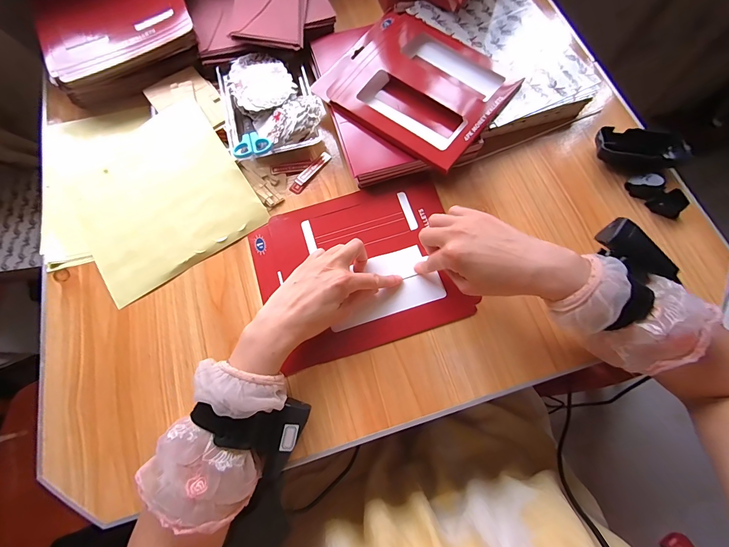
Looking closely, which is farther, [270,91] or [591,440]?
[591,440]

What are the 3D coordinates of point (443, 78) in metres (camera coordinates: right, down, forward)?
(0.114, -0.284, 0.477)

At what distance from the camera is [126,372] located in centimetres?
37.9

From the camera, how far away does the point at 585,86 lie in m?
0.47

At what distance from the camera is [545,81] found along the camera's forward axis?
0.47 m

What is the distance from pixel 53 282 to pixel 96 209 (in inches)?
4.14

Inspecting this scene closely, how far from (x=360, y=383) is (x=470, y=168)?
0.32 m

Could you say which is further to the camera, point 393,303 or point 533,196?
point 533,196

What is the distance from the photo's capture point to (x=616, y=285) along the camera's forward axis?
0.28 m

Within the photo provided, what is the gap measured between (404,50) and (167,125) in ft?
1.19

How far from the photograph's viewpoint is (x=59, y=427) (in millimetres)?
359

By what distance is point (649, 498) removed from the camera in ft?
3.02

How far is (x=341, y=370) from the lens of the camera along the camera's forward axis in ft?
1.23

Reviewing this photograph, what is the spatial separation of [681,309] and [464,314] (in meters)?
0.19

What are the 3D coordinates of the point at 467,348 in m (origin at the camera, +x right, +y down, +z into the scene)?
(0.120, 0.087, 0.381)

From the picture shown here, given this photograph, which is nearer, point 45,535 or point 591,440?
point 45,535

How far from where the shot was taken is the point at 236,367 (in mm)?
308

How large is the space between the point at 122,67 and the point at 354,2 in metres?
0.39

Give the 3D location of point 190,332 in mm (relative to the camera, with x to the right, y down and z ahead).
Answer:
(-208, 71, 393)

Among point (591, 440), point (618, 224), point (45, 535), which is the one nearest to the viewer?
point (618, 224)

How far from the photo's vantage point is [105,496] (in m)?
0.34

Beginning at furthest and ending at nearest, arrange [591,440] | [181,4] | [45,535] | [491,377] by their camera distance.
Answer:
[591,440] > [45,535] > [181,4] > [491,377]

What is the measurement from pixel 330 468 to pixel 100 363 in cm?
34.6
